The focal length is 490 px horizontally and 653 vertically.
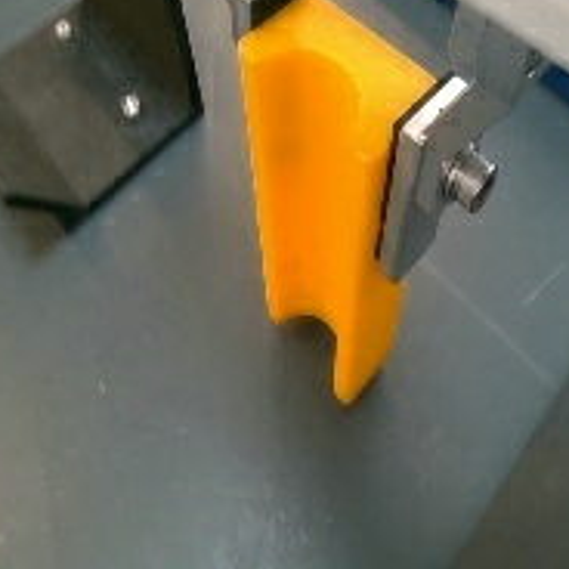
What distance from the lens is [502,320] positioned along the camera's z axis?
0.695 feet

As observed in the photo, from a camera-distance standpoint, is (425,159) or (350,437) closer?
(425,159)

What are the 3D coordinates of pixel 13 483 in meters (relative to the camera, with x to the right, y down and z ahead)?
(-0.109, 0.061, 0.199)

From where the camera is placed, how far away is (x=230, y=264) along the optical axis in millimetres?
235

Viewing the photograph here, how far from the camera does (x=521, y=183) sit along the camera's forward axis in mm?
241

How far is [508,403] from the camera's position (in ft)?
0.644

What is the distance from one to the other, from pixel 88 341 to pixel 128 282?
27mm

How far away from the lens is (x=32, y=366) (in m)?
0.220

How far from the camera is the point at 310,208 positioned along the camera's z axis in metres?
0.161

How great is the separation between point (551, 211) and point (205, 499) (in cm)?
19.1

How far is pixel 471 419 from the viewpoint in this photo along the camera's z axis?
195 mm

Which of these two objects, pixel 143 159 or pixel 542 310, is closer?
pixel 542 310

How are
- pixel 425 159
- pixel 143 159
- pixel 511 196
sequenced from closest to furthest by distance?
pixel 425 159
pixel 511 196
pixel 143 159

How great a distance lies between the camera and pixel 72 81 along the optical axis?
287mm

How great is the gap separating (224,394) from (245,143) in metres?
0.110

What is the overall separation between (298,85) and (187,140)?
0.497 feet

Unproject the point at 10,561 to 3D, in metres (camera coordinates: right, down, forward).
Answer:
(-0.104, 0.079, 0.187)

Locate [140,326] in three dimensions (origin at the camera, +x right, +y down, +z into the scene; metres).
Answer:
(-0.066, 0.014, 0.224)

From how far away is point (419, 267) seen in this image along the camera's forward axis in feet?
0.742

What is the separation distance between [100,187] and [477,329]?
192 mm

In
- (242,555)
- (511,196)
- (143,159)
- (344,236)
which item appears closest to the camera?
(344,236)

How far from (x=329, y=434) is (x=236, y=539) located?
47mm
